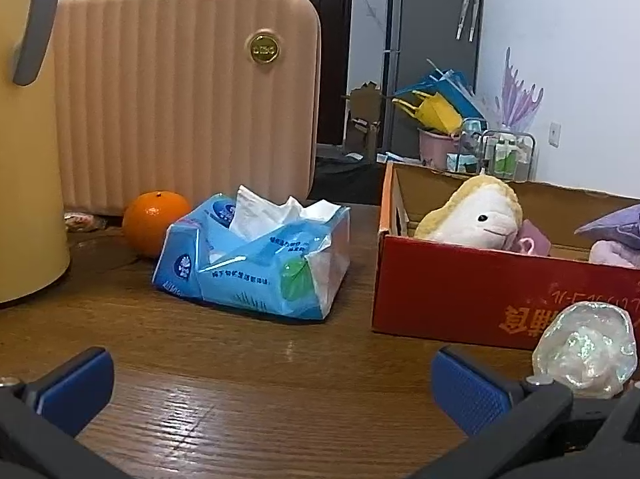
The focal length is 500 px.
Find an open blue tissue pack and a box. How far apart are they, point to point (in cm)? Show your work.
Open blue tissue pack: pixel (257, 264), depth ≈ 33.6 cm
Box: pixel (510, 304), depth ≈ 29.3 cm
Gap across the image ≈ 16.5 cm
Depth gap = 33.6 − 29.3 = 4.3 cm
Total distance = √(gap across the image² + depth gap²) = √(16.5² + 4.3²) = 17.1 cm
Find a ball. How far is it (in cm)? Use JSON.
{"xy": [585, 351], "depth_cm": 22.1}
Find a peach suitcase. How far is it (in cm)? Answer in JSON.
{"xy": [183, 98], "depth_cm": 43.6}
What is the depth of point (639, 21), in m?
1.048
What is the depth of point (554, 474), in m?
0.058
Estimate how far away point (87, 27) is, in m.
0.417
